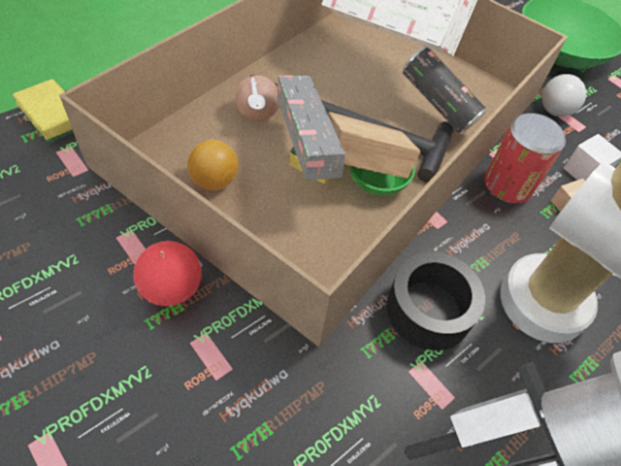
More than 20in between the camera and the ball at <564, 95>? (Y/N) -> Y
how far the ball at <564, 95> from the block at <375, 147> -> Around 14.7in.
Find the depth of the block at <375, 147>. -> It's 25.7in away.
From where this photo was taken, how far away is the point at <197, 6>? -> I'd say 97.9in.
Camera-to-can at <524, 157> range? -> Approximately 26.1in.
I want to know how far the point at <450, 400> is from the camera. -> The depth is 22.1in.
